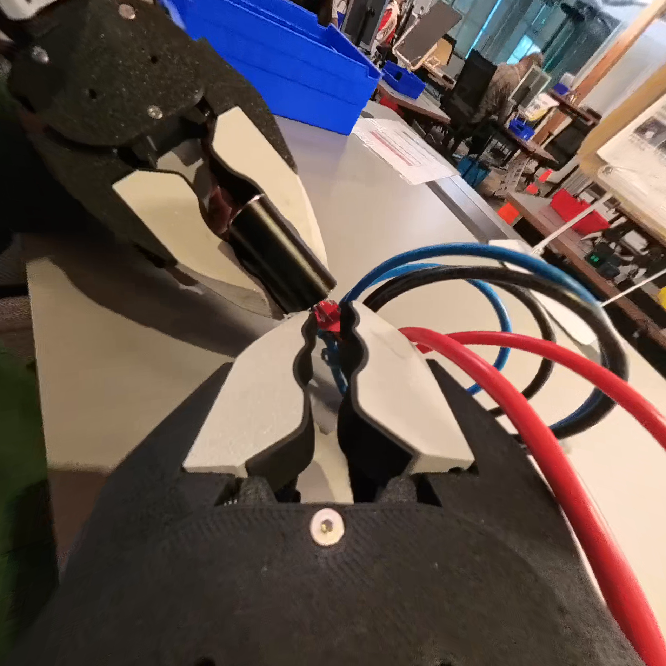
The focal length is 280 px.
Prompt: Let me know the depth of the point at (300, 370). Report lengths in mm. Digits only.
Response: 96

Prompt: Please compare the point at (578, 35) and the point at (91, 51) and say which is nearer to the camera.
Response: point at (91, 51)

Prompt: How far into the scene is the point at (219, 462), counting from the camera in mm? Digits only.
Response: 65

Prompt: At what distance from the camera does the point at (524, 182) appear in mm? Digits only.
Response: 4705

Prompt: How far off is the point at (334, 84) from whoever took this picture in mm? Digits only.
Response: 438

